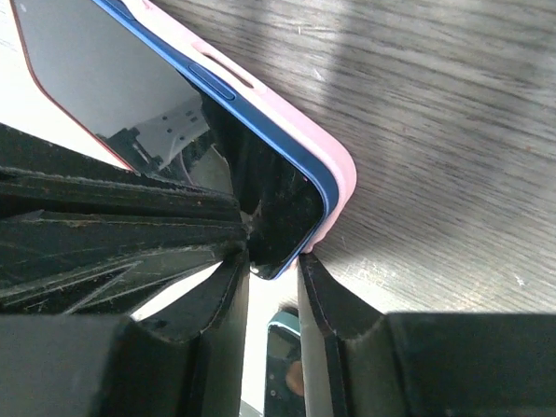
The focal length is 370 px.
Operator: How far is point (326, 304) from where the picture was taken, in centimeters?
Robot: Approx. 8.6 centimeters.
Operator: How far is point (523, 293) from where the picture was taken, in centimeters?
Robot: Approx. 10.4 centimeters.
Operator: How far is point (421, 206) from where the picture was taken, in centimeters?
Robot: Approx. 10.6 centimeters.
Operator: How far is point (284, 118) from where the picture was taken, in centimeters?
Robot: Approx. 10.5 centimeters.
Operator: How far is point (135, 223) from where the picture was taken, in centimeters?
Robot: Approx. 9.2 centimeters.
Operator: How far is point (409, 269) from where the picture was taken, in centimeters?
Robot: Approx. 12.2 centimeters.
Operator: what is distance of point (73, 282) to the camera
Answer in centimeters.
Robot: Approx. 8.3 centimeters.
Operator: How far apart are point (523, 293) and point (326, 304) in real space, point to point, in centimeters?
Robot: Approx. 6.2 centimeters.
